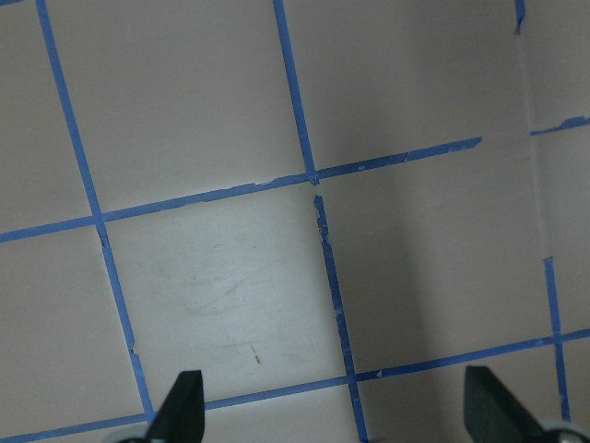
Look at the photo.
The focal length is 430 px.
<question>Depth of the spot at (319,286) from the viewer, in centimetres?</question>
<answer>48.2 centimetres</answer>
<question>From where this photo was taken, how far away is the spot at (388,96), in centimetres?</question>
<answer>45.2 centimetres</answer>
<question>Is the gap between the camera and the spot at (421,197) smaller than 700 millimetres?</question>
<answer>yes</answer>
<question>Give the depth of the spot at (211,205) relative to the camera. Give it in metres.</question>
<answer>0.469 metres</answer>
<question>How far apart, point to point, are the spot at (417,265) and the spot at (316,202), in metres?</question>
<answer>0.133 metres</answer>
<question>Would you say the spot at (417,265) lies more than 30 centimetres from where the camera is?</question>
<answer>yes</answer>
